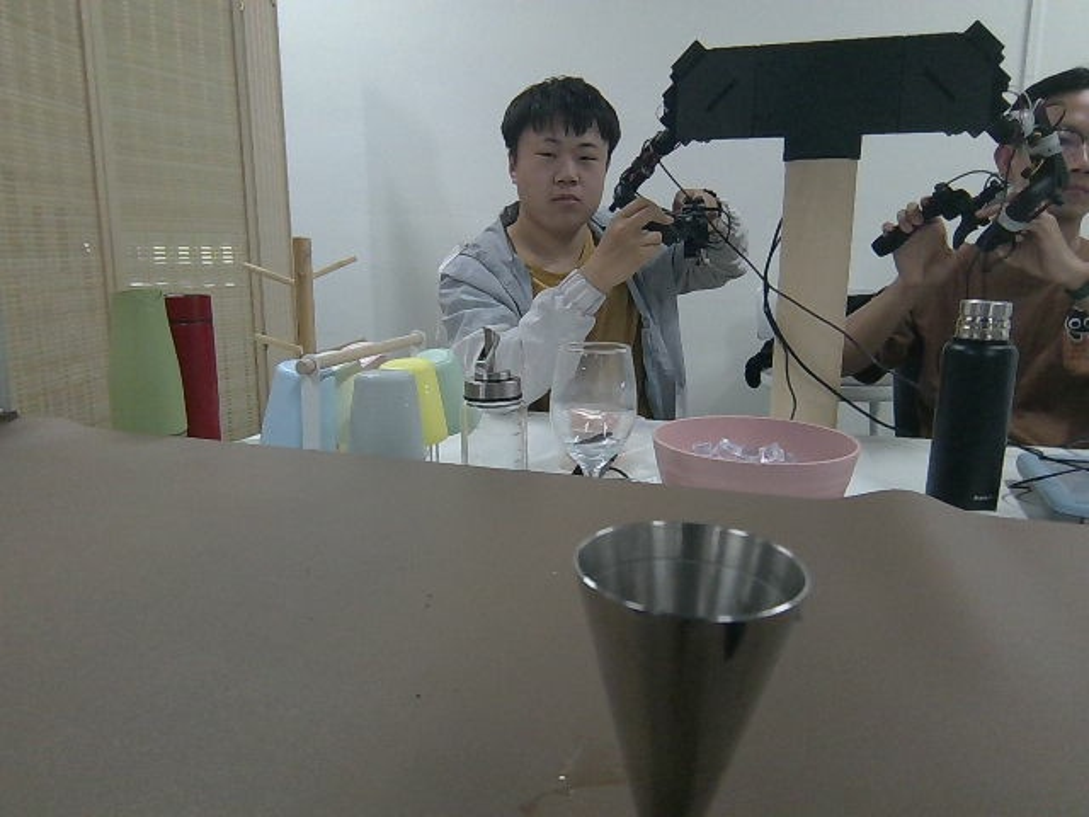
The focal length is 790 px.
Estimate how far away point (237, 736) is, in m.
0.293
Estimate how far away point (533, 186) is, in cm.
129.5
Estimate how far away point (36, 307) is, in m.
1.363
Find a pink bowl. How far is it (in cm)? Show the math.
Pixel: (773, 477)
Edge pixels: (653, 446), (855, 462)
Apparent size = √((855 − 653)² + (462 − 446)²) = 203 px
Actual size ≈ 18.0 cm
Depth = focal length × actual size ÷ apparent size = 790 × 18.0 ÷ 203 = 70.0 cm
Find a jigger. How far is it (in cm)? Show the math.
Pixel: (698, 676)
Edge pixels: (605, 684), (785, 639)
Apparent size = √((785 − 605)² + (684 − 639)²) = 186 px
Actual size ≈ 3.7 cm
Depth = focal length × actual size ÷ apparent size = 790 × 3.7 ÷ 186 = 15.7 cm
